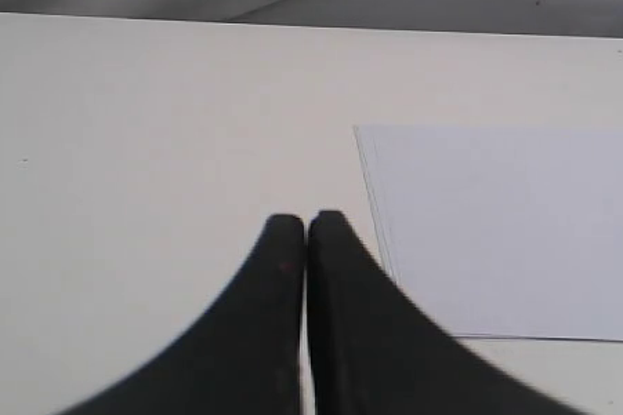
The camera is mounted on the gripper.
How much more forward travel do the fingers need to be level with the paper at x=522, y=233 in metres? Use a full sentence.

In the pointing direction, the distance still to close between the jaws and the paper at x=522, y=233 is 0.284 m.

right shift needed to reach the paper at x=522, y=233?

yep

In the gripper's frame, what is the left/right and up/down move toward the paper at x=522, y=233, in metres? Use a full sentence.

The sideways and vertical offset from the gripper's axis to the paper at x=522, y=233 is 0.141 m right and 0.159 m down.

